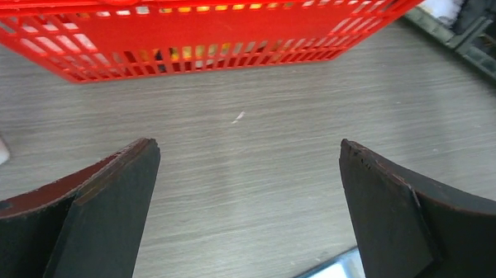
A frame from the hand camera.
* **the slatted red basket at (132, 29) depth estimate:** 29.2cm
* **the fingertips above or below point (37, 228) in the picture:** above
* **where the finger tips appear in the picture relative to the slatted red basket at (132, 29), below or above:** below
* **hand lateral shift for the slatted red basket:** 10.6cm to the left
